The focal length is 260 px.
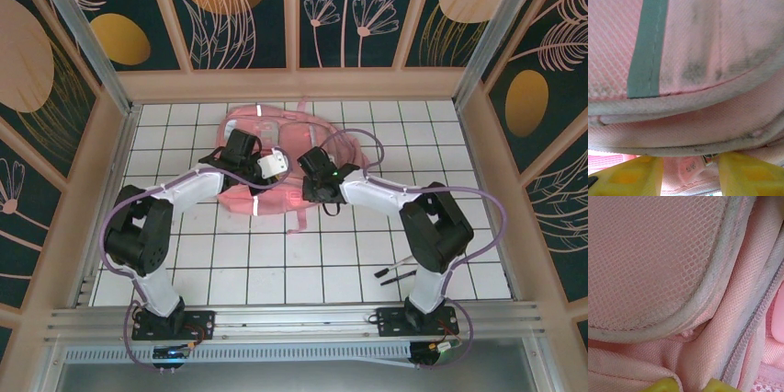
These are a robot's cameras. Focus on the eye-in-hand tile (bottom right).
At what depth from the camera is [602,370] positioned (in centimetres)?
10.1

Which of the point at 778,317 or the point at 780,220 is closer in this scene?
the point at 780,220

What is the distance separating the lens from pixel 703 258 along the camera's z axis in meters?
0.093

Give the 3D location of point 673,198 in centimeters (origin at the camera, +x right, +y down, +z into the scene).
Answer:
(-0.5, -3.9, 10.6)

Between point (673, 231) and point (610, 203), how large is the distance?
0.124ft

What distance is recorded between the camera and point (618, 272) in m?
0.102

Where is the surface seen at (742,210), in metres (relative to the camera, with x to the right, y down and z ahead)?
(0.020, -0.030, 0.093)

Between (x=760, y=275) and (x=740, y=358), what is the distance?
0.033 metres

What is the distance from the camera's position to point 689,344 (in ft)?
0.321

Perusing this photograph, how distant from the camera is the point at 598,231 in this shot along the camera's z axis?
0.113 metres

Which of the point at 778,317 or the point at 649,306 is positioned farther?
the point at 778,317

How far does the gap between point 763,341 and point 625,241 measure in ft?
0.246

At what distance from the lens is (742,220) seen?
0.094 meters

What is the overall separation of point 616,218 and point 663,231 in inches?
1.00

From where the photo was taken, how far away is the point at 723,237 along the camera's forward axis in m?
0.092

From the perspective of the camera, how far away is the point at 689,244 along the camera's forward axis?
9.7 centimetres

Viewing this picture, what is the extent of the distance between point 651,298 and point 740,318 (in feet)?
0.110

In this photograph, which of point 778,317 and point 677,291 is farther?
point 778,317

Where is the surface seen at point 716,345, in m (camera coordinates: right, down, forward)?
(0.011, 0.018, 0.091)

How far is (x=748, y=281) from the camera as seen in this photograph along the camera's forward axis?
0.094 metres

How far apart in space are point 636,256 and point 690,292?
2.9 cm
